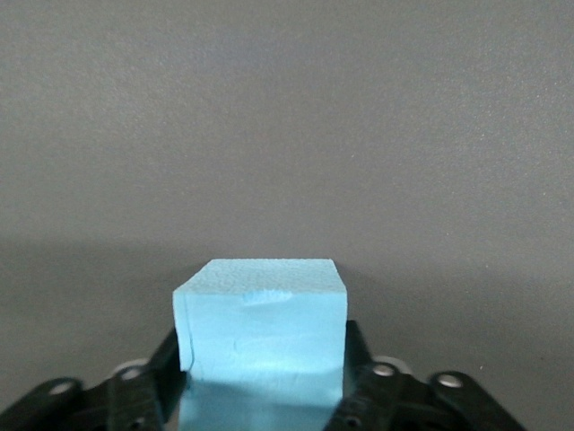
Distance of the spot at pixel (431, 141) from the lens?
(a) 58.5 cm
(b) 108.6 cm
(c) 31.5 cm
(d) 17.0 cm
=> (d) 17.0 cm
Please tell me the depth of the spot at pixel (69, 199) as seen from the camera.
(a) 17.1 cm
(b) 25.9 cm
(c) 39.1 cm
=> (a) 17.1 cm
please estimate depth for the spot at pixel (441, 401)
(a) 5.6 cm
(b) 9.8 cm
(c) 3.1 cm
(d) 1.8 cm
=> (b) 9.8 cm
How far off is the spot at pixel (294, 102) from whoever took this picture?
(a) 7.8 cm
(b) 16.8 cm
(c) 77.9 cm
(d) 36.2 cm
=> (b) 16.8 cm
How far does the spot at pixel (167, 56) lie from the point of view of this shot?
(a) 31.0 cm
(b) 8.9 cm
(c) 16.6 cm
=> (c) 16.6 cm
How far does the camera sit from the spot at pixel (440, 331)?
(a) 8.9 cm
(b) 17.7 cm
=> (b) 17.7 cm
